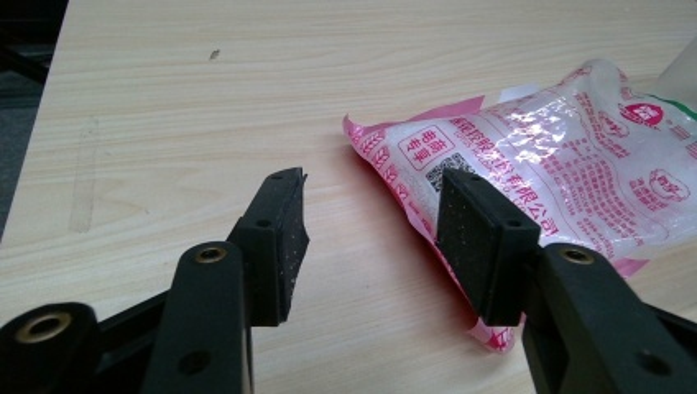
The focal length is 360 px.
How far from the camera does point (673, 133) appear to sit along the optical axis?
8.14 inches

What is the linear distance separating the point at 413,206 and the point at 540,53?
0.282m

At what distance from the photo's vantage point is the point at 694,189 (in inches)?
7.27

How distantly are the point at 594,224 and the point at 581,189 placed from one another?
0.017 metres

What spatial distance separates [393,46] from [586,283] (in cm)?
30.5

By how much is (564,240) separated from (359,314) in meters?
0.099

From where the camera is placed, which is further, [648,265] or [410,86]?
[410,86]

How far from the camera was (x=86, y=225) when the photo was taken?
0.178 meters

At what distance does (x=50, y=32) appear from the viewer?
1.110m

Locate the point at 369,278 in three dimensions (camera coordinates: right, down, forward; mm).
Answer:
(10, 41, 181)

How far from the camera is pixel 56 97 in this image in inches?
9.10

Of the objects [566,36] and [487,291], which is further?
[566,36]

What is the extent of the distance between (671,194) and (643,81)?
9.39 inches

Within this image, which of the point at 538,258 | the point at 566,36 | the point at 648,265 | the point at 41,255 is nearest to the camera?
the point at 538,258

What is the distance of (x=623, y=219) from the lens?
170 mm

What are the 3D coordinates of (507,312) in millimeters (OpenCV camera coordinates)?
(37, 27, 83)

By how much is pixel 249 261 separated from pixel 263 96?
205 millimetres

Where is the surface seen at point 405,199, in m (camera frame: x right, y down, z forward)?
(0.030, 0.001, 0.188)

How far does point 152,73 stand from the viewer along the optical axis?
259 mm

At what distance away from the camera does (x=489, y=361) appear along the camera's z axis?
0.162 m

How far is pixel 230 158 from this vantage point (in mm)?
218

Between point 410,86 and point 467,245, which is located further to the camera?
point 410,86

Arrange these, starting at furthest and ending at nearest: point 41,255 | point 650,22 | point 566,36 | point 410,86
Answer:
point 650,22 > point 566,36 > point 410,86 > point 41,255
